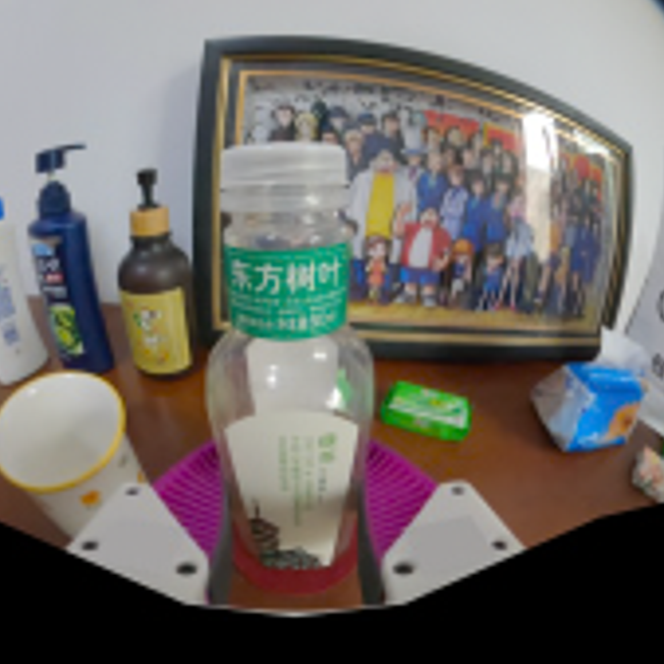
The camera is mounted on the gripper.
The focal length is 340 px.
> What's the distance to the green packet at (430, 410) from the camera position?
30.1 cm.
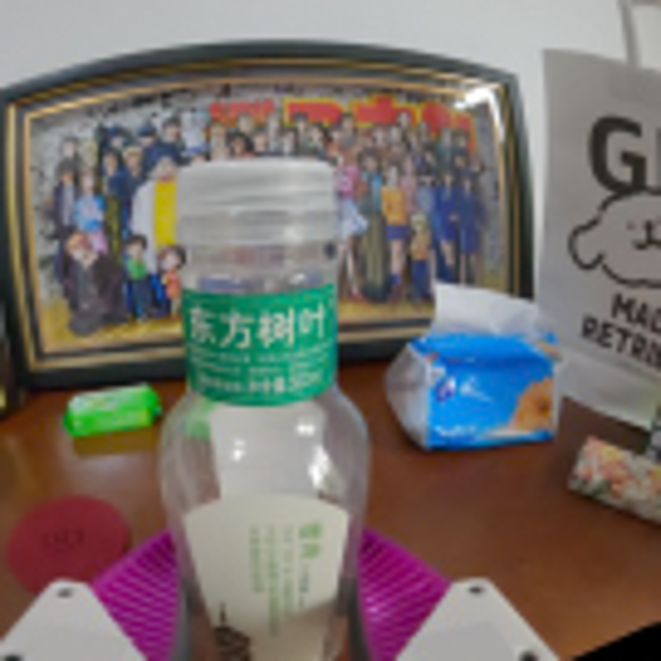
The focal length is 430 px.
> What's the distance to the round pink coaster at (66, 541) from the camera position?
21.0 cm.
